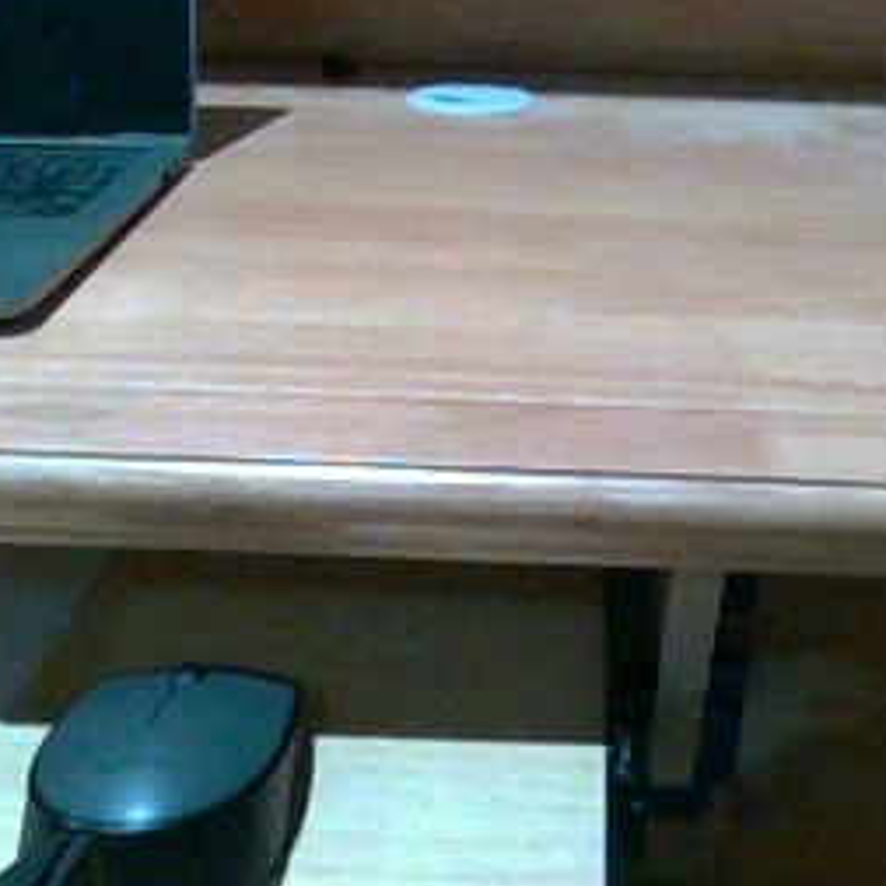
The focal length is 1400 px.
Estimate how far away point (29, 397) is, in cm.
34.9
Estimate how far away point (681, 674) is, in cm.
35.4
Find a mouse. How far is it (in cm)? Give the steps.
Position in the image: (173, 765)
Edge pixels: (29, 808), (302, 808)
Apparent size = 302 − 29 = 273 px
Physical size ≈ 5.7 cm
Distance from the camera = focal length × physical size / apparent size = 1400 × 5.7 / 273 = 29.2 cm
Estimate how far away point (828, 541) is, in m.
0.323
